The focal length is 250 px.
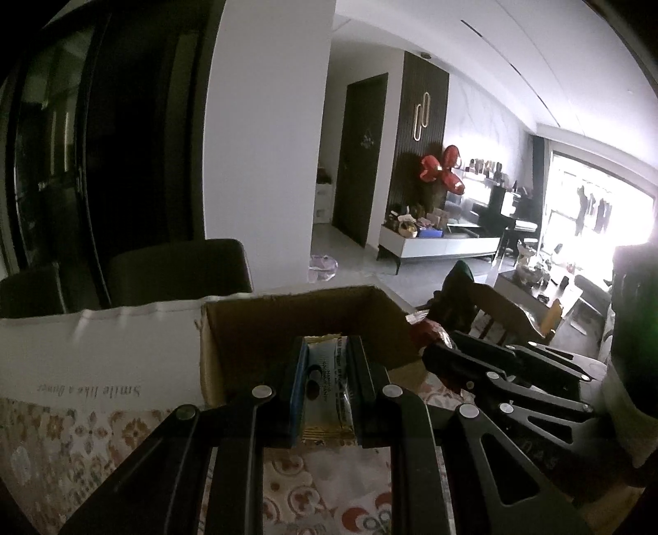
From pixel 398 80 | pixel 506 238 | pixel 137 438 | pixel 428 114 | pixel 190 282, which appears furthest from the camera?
pixel 506 238

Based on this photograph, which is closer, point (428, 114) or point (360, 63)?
point (428, 114)

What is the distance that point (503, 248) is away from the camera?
306.8cm

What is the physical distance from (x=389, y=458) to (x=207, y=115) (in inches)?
51.78

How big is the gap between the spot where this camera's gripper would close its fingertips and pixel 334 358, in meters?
0.01

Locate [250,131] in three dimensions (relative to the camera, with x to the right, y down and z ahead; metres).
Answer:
(-0.358, -0.700, 1.008)

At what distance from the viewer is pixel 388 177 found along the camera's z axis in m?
2.34

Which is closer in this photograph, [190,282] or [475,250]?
[190,282]

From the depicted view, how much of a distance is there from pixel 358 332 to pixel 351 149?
3117mm

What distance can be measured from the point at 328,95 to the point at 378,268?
2761 mm

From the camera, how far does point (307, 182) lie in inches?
49.76

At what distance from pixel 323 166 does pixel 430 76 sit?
6.962ft

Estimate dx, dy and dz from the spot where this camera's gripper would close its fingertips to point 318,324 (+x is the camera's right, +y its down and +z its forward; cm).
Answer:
(-1.1, 2.5, 21.1)

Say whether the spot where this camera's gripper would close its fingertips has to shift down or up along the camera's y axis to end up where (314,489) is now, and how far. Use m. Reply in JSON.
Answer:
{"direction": "down", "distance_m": 0.207}

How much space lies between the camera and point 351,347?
0.11m

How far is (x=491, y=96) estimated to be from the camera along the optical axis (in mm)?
2226

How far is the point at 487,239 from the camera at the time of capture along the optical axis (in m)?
2.84

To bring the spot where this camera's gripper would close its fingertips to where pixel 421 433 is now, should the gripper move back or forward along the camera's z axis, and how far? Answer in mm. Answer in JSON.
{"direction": "back", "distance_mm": 71}

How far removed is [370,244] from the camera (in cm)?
280.9

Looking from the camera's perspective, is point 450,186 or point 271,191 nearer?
point 271,191

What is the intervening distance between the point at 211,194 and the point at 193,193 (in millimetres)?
87

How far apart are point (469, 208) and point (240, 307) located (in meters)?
3.40

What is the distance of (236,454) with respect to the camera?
0.05 metres

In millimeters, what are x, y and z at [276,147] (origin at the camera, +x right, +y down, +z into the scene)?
(-245, -650, 1101)

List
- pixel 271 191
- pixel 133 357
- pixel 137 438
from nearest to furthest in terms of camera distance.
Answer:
pixel 137 438 < pixel 133 357 < pixel 271 191

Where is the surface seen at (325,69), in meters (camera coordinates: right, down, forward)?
(-0.006, -1.079, 0.969)

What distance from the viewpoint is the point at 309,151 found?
1183 mm
